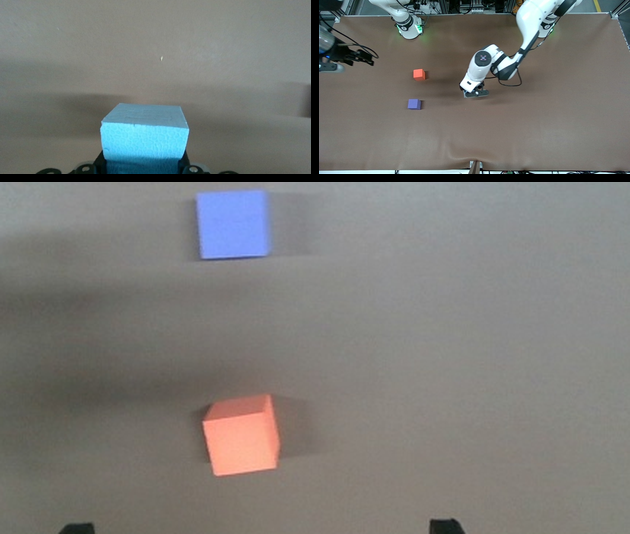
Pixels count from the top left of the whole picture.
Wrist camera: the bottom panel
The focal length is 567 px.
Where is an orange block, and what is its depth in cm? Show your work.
Position in the image: (240, 435)
Edges: (236, 398), (246, 473)
Size in pixels = √((246 - 236)² + (473 - 398)²) = 76 px
Real size ≈ 7.8 cm
Distance = focal length · real size / size in pixels = 567 · 7.8 / 76 = 58.2 cm
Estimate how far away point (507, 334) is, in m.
0.59
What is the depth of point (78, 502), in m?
0.64
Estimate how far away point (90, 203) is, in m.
0.57
